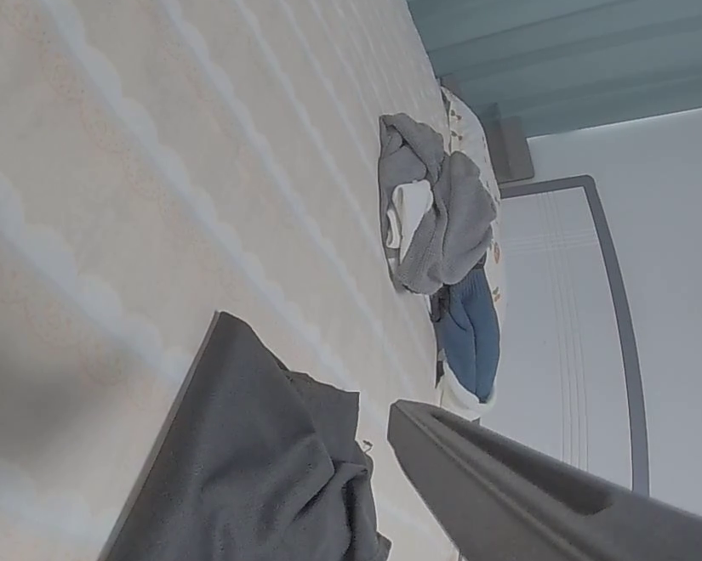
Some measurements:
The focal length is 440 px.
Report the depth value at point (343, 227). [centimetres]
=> Approx. 40.6 cm
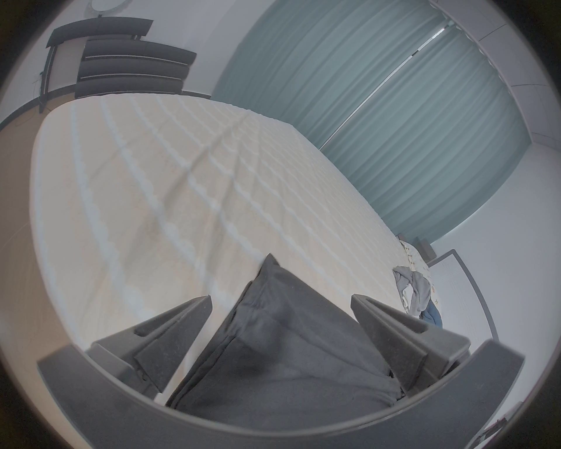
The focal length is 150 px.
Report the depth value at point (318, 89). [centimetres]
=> Approx. 113.0 cm
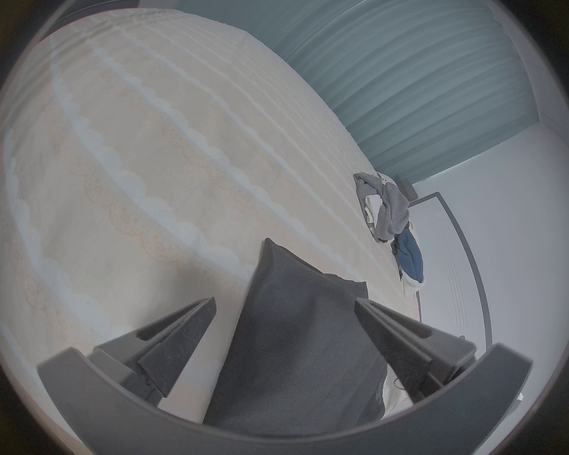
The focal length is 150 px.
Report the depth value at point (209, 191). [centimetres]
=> Approx. 11.7 cm
